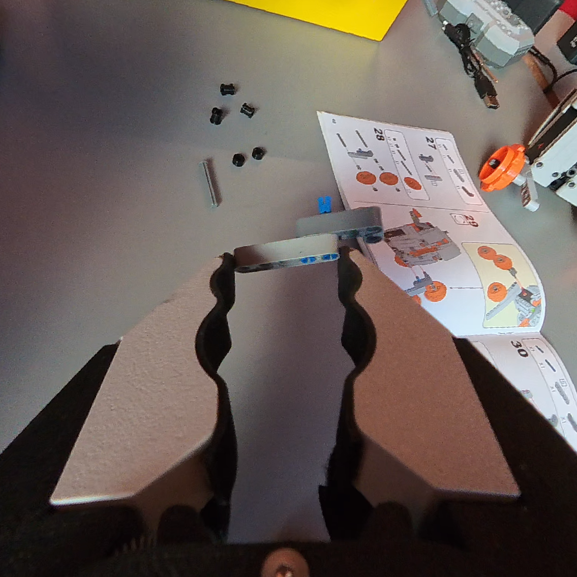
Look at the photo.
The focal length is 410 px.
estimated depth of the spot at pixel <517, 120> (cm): 40.5
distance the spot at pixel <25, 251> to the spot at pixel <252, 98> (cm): 18.4
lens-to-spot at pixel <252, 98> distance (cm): 29.4
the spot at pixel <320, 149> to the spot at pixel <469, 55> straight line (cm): 25.0
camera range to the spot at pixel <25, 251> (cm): 19.2
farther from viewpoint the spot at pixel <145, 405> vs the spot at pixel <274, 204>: spot at pixel <274, 204>
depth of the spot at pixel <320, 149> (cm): 29.2
